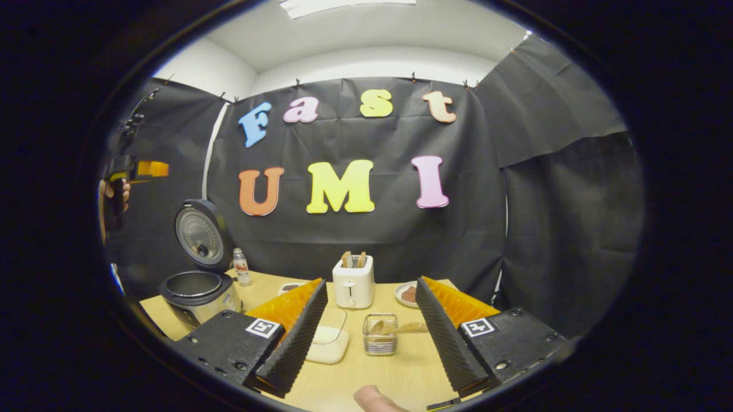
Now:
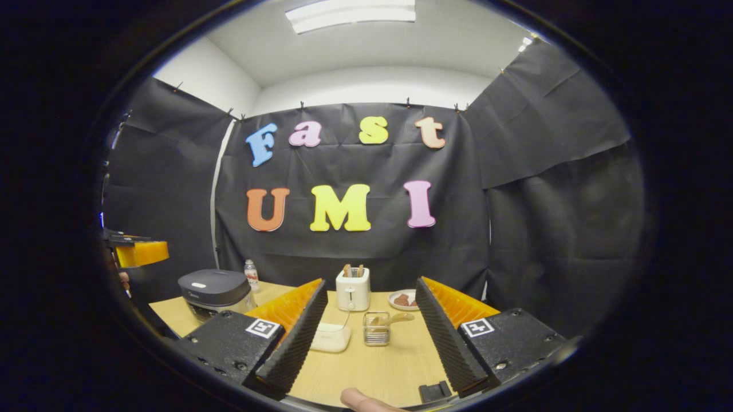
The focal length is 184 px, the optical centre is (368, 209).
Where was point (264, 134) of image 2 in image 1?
[258, 113]
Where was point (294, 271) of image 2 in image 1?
[289, 260]
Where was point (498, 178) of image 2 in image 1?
[515, 156]
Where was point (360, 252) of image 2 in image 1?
[362, 236]
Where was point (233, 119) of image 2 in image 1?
[226, 102]
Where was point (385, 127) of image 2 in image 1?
[389, 100]
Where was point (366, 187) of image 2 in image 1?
[369, 163]
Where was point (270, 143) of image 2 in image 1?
[264, 122]
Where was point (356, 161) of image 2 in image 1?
[357, 135]
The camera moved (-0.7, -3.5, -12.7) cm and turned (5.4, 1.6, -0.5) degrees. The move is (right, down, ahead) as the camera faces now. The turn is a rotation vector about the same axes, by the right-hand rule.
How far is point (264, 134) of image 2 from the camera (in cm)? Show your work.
In image 1: (258, 113)
Lens distortion: too large to triangulate
Estimated depth ≈ 107.5 cm
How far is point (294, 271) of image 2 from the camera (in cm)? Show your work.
In image 1: (289, 260)
Lens distortion: too large to triangulate
Estimated depth ≈ 98.1 cm
